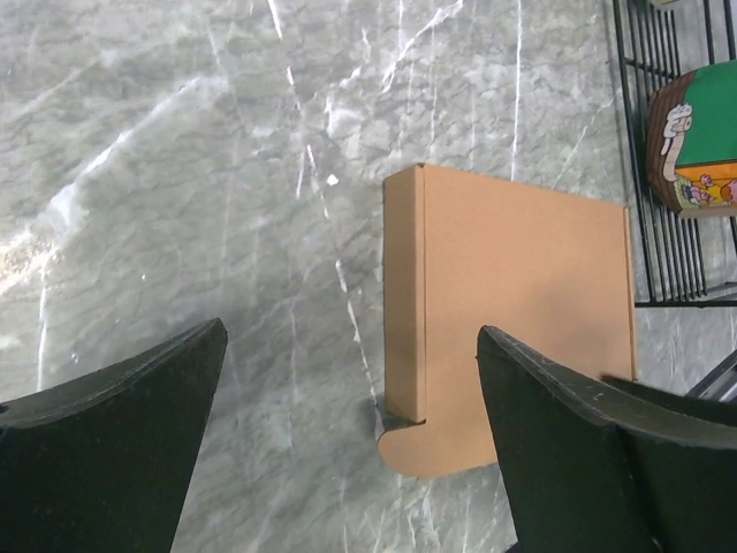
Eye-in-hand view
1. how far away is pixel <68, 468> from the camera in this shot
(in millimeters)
72 mm.
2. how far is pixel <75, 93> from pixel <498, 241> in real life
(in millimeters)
215 mm.
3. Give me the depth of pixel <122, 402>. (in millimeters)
88 mm.
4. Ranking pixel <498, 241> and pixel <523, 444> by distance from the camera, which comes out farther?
Pixel <498, 241>.
